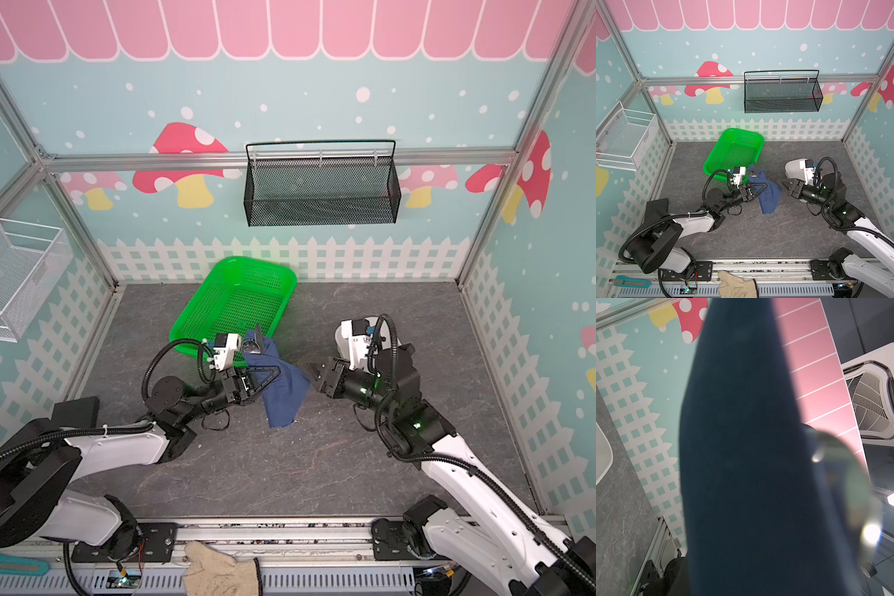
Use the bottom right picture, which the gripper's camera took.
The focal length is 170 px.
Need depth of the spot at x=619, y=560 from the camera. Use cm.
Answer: 33.5 centimeters
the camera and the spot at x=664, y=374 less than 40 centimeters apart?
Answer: No
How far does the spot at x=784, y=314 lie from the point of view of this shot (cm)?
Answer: 70.4 centimeters
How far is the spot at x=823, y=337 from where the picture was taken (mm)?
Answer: 757 millimeters
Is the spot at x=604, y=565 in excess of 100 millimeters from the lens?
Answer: Yes
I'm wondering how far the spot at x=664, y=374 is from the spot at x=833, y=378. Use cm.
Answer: 70.5 centimeters
